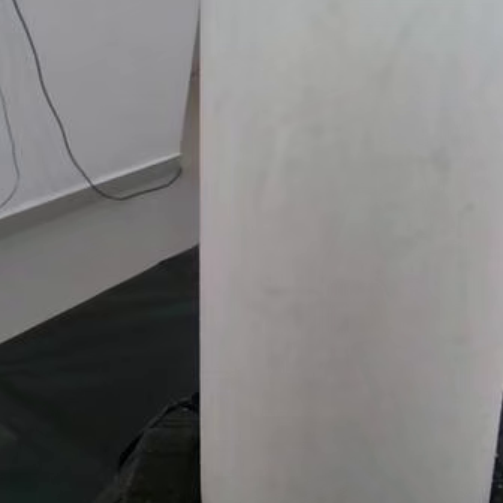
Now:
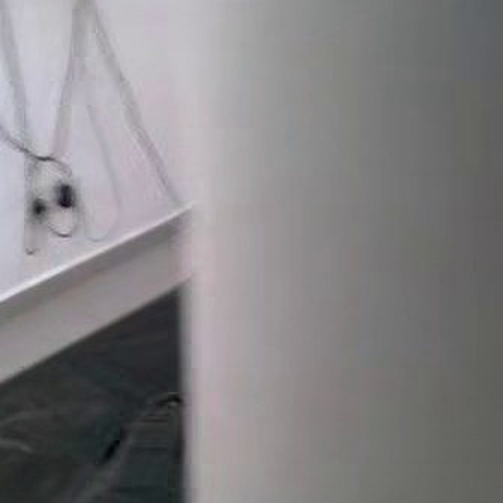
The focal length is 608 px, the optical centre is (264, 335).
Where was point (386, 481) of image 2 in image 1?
out of view
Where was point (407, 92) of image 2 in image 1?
out of view
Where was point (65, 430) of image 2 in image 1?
out of view
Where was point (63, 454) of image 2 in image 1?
out of view
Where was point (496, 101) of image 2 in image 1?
out of view
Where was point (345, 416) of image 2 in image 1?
out of view
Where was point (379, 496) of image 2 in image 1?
out of view
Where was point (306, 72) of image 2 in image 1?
out of view
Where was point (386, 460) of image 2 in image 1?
out of view
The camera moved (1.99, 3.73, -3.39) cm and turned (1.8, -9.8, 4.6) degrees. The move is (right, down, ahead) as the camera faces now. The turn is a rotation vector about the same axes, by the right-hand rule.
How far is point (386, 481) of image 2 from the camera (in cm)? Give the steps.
Same point in image 1: out of view, so can't triangulate
Estimated depth ≈ 5.2 cm
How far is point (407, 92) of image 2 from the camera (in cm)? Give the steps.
Same point in image 1: out of view, so can't triangulate
Estimated depth ≈ 4.1 cm
